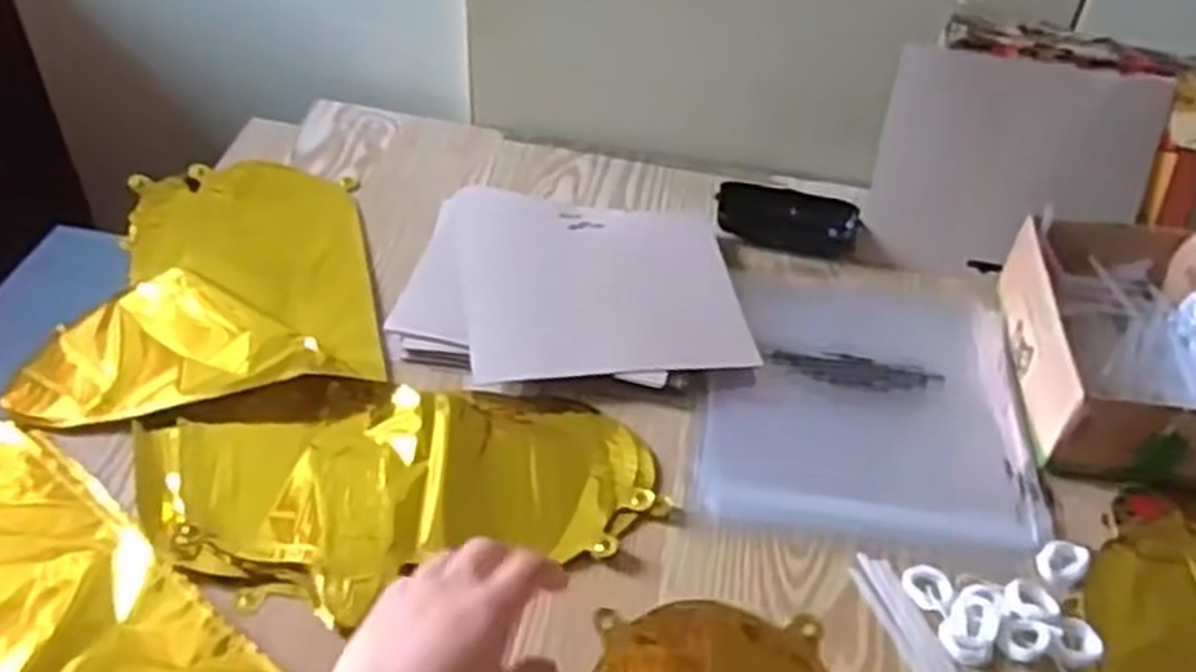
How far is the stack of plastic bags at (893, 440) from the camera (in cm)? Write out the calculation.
Edges: (693, 472), (1036, 472)
True span ~ 22.9 cm
Apparent span = 1036 - 693 = 343 px
Focal length ~ 1020 px
Distance from the camera = focal length * true span / apparent span = 1020 * 22.9 / 343 = 68.1 cm
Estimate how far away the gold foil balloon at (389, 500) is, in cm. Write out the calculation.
Edges: (158, 545), (630, 429)
True span ~ 28.3 cm
Apparent span = sqrt((630 - 158)**2 + (545 - 429)**2) = 486 px
Distance from the camera = focal length * true span / apparent span = 1020 * 28.3 / 486 = 59.4 cm
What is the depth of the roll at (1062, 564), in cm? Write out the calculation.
Edges: (1035, 562), (1090, 562)
True span ~ 3.1 cm
Apparent span = 1090 - 1035 = 55 px
Distance from the camera = focal length * true span / apparent span = 1020 * 3.1 / 55 = 57.5 cm
